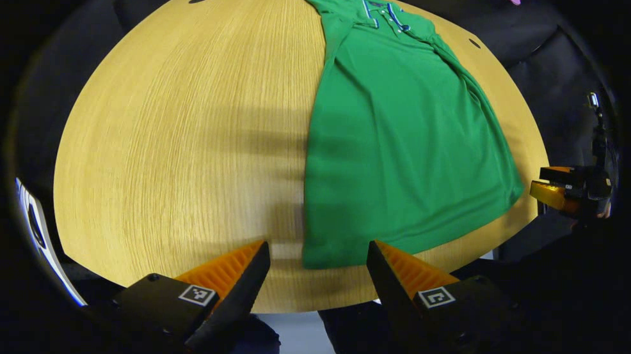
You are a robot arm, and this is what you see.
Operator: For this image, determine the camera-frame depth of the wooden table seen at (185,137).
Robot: 16.8cm
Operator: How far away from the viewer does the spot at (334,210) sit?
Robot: 17.5cm
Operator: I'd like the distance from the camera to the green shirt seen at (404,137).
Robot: 20.2cm
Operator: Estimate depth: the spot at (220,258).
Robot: 11.5cm
